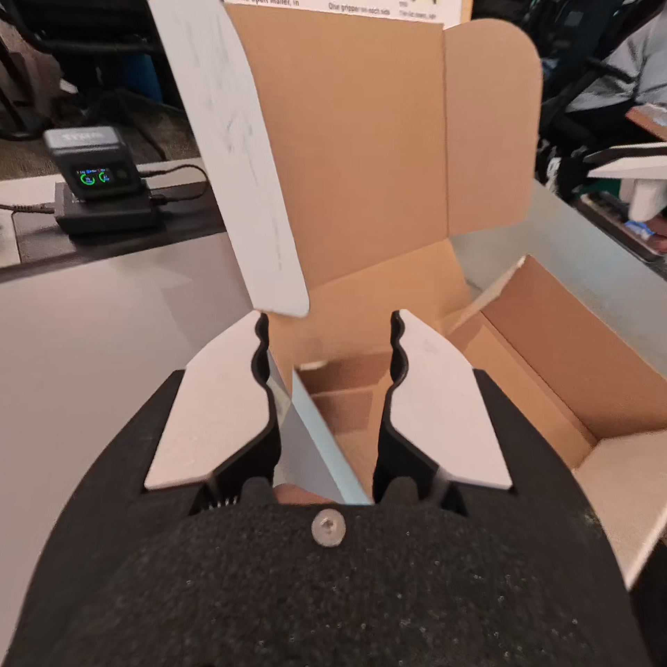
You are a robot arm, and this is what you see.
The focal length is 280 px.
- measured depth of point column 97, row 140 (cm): 32
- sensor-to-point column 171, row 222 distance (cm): 39
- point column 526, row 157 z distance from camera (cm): 34
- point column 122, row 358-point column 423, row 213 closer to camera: point column 122, row 358
